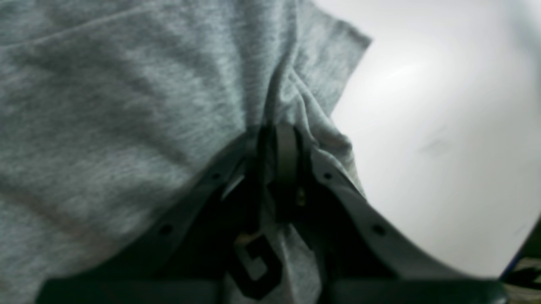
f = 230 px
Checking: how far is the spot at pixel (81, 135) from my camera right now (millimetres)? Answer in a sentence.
Relative to the camera, the spot at pixel (81, 135) sits at a depth of 94 millimetres.
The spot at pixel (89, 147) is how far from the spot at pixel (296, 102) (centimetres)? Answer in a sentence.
A straight line from the spot at pixel (296, 102) to the spot at pixel (89, 147) would be 9.2 centimetres long.
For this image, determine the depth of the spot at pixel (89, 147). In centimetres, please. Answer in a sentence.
The distance from the camera to the spot at pixel (89, 147) is 9.5 centimetres.
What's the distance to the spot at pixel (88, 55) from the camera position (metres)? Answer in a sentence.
The distance from the camera to the spot at pixel (88, 55) is 0.092 metres.
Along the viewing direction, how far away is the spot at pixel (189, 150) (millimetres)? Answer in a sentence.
The spot at pixel (189, 150) appears at a camera distance of 103 millimetres.
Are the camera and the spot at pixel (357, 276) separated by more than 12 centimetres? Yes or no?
No.
